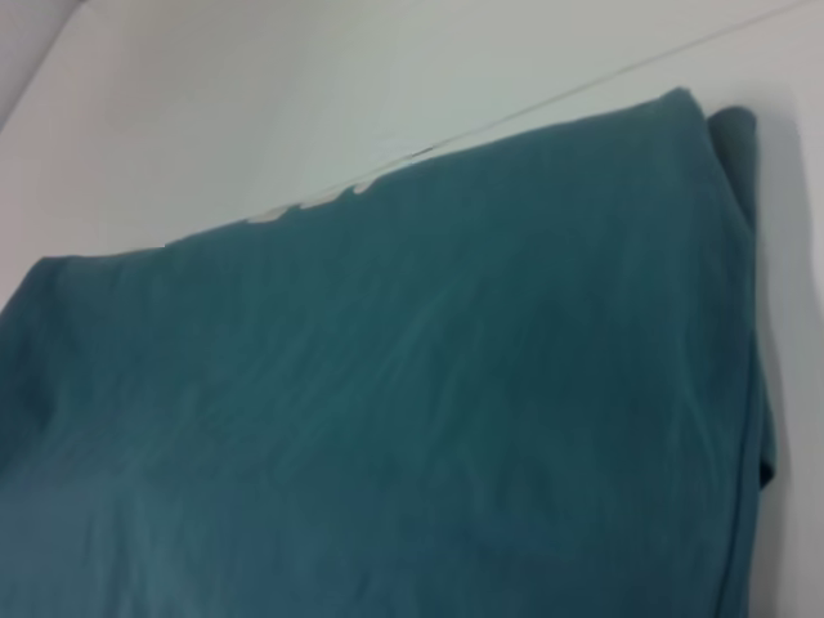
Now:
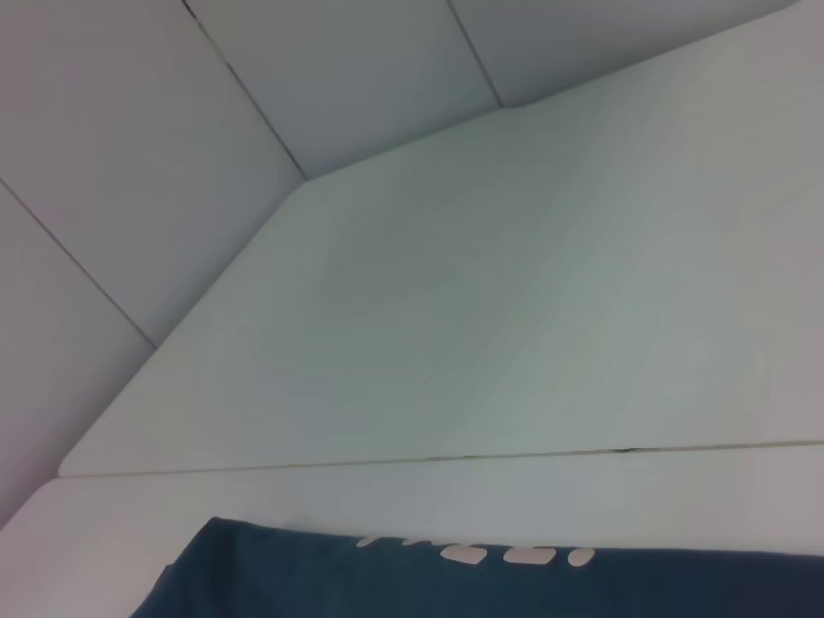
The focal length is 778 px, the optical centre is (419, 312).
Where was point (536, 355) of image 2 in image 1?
[329, 95]
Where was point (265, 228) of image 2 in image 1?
[45, 64]
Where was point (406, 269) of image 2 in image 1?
[192, 56]
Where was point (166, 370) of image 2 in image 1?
out of view
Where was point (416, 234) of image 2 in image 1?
[199, 20]
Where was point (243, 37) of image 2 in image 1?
out of view
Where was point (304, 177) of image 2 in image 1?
[82, 1]
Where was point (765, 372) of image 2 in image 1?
[545, 36]
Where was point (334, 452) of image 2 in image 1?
[140, 250]
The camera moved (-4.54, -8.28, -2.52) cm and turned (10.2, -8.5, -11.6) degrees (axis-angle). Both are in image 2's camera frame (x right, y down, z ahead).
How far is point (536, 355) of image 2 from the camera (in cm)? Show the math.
Match in image 1: (329, 95)
Lens distortion: small
Corrected for the turn = (329, 95) rotated by (-10.2, 8.5, 11.6) degrees = (476, 237)
Disparity in y = 237 - 355 = -118 px
Pixels from centre = 237 - 312 = -75 px
Depth = (focal length · move down - pixels from centre · move ahead) / disparity = (778 · (-8.28) - (-75) · (-2.52)) / (-118) = (-6441.84 - 189) / (-118) = -6630.84 / (-118) = 56.2 cm
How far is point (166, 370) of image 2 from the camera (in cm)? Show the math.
Match in image 1: out of view, so can't triangulate
Depth ≈ 94.8 cm
